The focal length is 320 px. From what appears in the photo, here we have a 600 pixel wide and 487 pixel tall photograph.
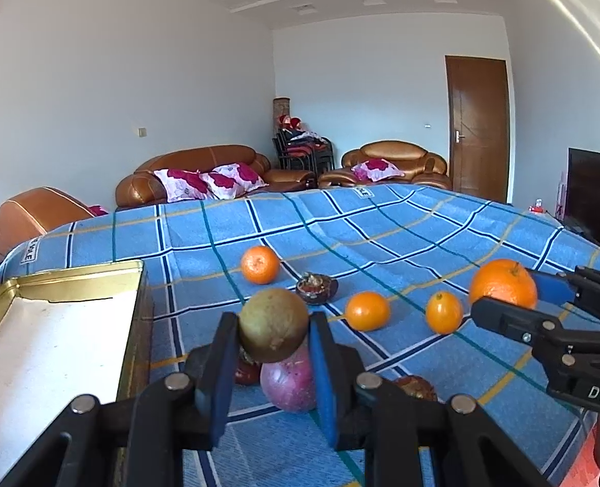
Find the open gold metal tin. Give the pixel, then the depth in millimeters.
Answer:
(71,274), 293 millimeters

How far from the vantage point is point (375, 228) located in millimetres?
524

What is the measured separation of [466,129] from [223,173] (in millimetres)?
3225

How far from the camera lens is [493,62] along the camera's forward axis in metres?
3.138

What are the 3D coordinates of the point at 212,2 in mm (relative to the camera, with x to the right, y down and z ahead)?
(-1025, -3054, 2989)

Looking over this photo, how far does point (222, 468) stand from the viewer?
14.4 centimetres

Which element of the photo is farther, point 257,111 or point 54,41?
point 257,111

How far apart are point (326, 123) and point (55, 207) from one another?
12.899ft

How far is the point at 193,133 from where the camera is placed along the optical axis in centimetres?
319.2

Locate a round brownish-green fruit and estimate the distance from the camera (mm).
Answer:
(272, 324), 107 mm

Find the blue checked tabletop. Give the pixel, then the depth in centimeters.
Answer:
[385, 225], 53.1 centimeters

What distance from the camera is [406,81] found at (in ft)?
12.238

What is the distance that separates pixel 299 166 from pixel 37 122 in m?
3.178

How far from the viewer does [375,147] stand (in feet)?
12.666

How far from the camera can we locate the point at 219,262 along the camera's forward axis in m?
0.420

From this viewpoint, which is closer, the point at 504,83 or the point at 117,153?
the point at 117,153

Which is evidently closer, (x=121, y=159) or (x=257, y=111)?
(x=121, y=159)

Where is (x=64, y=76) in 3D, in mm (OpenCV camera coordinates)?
(-1890, -1388, 1756)

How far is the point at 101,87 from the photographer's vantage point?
2100 mm

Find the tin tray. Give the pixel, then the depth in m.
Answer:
(24,354), 0.201 m

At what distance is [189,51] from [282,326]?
375.2 centimetres

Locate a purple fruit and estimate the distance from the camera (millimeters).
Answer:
(289,379), 172 millimeters
